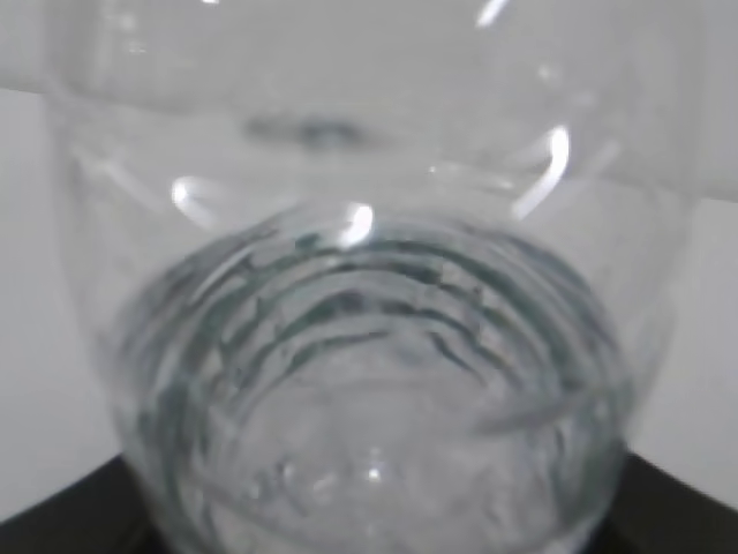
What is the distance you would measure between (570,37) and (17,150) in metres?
0.386

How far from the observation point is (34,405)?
0.226 meters

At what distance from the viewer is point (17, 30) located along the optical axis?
1.507ft

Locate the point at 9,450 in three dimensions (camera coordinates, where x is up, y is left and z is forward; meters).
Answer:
(-0.072, 0.133, 0.210)

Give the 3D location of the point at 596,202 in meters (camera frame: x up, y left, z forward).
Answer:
(0.036, -0.150, 0.378)

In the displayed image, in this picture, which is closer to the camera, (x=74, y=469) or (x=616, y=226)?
(x=74, y=469)

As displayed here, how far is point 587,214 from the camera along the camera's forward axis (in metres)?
0.366

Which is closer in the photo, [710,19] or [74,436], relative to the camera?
[74,436]

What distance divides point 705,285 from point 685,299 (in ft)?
0.066

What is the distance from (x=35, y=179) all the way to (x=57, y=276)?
0.115 meters

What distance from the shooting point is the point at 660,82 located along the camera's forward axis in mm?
377

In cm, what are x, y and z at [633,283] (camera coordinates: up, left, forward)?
(-1.5, -14.2, 30.9)

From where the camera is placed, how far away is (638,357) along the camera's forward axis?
261mm

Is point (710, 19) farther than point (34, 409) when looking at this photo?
Yes

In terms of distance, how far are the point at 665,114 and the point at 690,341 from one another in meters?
0.183

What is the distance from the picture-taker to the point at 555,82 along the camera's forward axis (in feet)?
1.257

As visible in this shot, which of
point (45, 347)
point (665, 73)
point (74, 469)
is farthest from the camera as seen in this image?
point (665, 73)

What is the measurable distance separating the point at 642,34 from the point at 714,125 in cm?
8.2

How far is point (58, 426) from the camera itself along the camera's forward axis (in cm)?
21.9

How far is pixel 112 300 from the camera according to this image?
0.276 metres

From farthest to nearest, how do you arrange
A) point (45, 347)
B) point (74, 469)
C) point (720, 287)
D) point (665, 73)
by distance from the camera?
point (665, 73)
point (720, 287)
point (45, 347)
point (74, 469)

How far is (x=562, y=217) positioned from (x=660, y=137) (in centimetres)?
10.3

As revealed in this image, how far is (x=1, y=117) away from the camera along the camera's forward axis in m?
0.449
